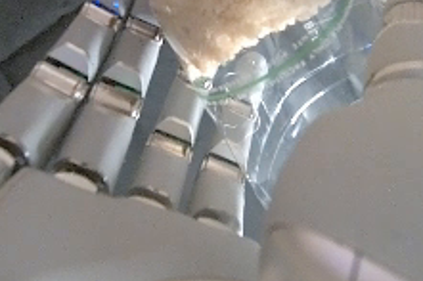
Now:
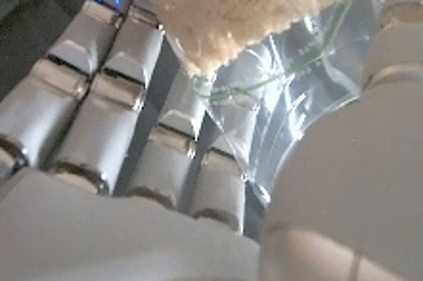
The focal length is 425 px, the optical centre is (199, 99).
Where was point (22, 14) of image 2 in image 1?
out of view
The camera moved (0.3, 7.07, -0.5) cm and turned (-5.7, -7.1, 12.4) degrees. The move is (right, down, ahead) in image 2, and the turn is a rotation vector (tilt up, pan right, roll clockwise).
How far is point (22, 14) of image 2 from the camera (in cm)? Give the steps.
In image 1: out of view, so can't triangulate
Depth by eye ≈ 47.3 cm
